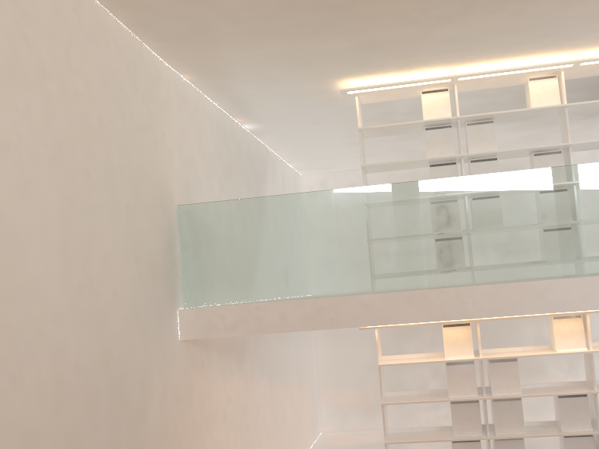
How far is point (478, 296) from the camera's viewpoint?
14.6ft

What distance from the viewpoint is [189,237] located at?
5012mm

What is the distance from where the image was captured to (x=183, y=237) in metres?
5.02

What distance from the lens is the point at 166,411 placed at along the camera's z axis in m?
4.49

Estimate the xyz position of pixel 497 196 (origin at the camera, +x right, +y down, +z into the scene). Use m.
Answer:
(1.37, -0.20, 4.60)

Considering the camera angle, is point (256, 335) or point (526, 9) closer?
point (526, 9)

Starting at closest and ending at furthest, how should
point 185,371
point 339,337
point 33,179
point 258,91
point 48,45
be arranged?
1. point 33,179
2. point 48,45
3. point 185,371
4. point 258,91
5. point 339,337

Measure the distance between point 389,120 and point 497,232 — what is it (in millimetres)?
3045

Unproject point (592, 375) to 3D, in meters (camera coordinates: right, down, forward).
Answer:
(2.43, 1.25, 5.43)

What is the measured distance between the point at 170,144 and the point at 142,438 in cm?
212

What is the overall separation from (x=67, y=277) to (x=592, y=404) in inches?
172

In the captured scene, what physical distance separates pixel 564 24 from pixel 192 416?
3.95 m

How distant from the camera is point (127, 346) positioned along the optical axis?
13.3ft

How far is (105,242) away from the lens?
12.8 ft

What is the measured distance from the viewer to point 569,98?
6.95 m

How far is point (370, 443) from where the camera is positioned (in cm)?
895

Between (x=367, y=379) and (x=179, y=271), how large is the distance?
5.54 meters

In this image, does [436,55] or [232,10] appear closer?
[232,10]

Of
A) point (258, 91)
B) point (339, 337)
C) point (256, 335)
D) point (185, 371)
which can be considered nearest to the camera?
point (185, 371)

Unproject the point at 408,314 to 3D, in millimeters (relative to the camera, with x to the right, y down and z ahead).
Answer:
(740, 614, 4544)

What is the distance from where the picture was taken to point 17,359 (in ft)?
9.82

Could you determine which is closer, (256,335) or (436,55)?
(436,55)

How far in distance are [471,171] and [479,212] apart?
49.9 inches
